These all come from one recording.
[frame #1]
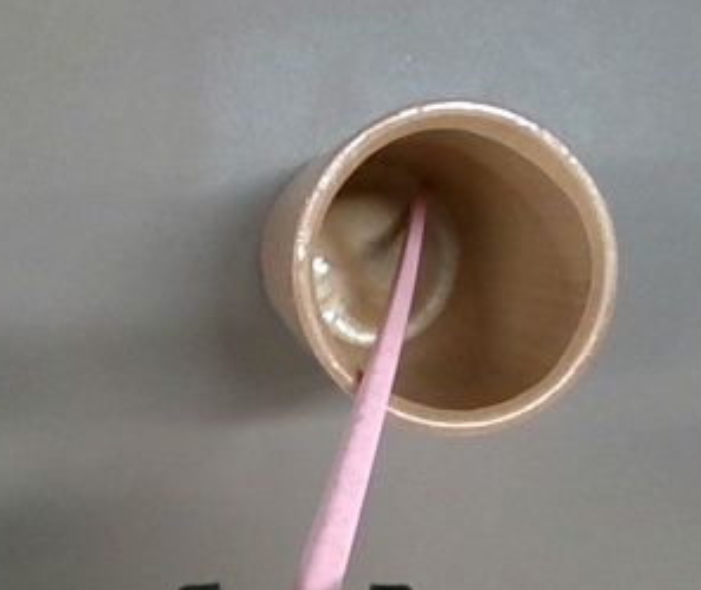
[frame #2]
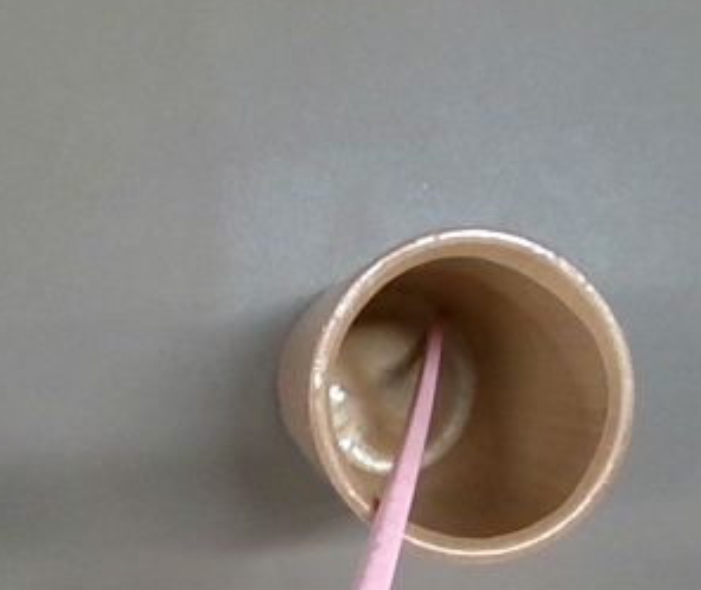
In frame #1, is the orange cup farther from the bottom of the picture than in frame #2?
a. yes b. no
a.

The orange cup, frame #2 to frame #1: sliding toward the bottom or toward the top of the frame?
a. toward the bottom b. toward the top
b.

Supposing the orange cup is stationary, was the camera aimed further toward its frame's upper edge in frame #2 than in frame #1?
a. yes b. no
a.

